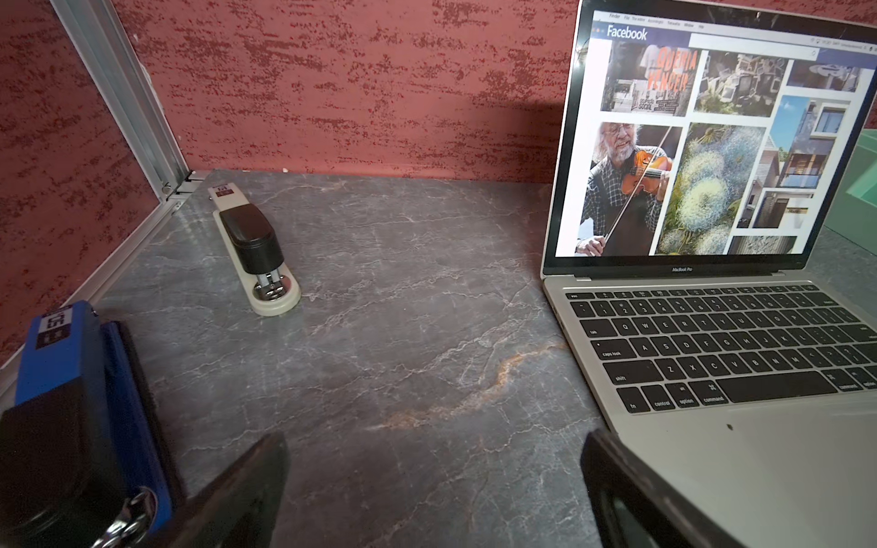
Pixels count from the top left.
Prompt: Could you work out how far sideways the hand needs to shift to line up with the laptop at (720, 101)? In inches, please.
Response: Centering the tool tip on the laptop at (720, 101) calls for a sideways translation of 9.5 in right.

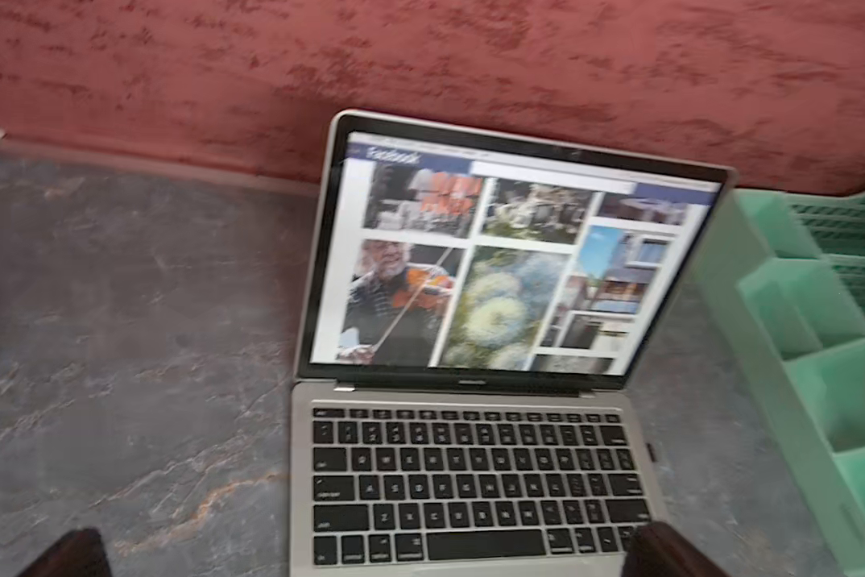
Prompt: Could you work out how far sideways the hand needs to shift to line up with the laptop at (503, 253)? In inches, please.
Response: Centering the tool tip on the laptop at (503, 253) calls for a sideways translation of 4.0 in right.

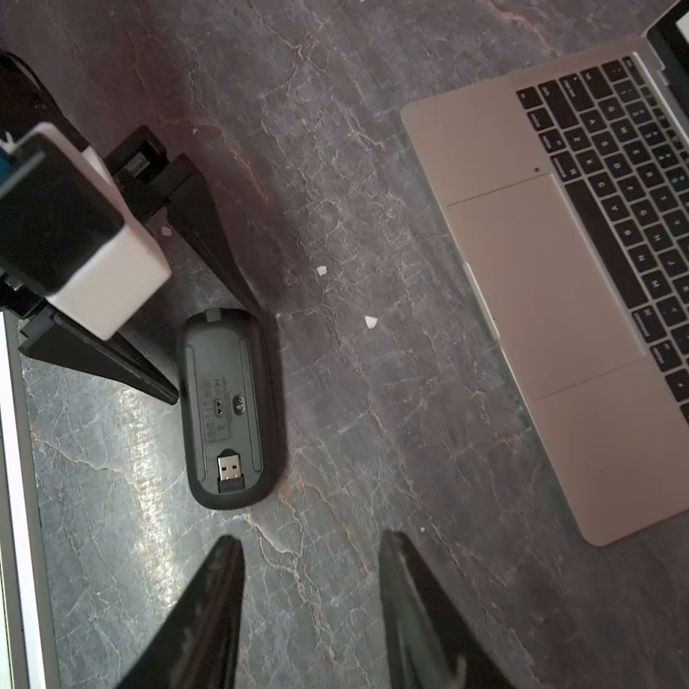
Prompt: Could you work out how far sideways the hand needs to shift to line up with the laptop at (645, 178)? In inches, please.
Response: Centering the tool tip on the laptop at (645, 178) calls for a sideways translation of 9.8 in right.

